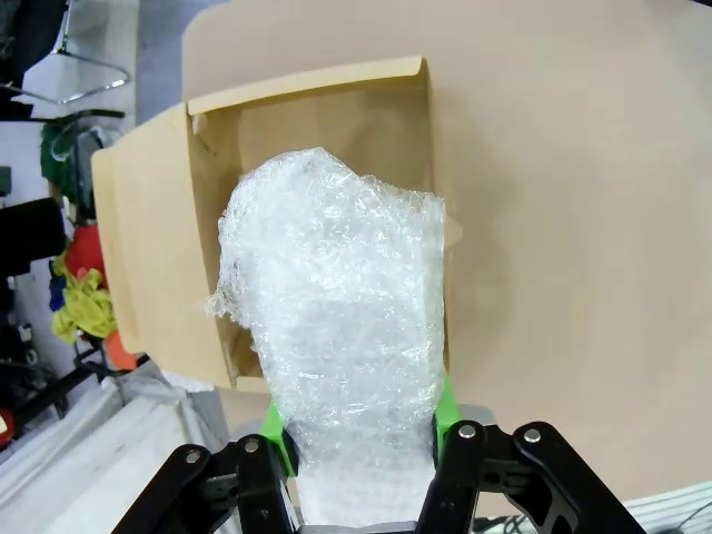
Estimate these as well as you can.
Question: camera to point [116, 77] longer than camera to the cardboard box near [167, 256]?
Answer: Yes.

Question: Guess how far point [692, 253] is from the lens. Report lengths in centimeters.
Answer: 30.5

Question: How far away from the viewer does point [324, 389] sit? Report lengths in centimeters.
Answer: 12.0

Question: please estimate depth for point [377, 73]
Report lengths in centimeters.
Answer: 24.2

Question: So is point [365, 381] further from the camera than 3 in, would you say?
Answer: Yes.

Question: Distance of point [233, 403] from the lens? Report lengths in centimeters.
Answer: 44.4

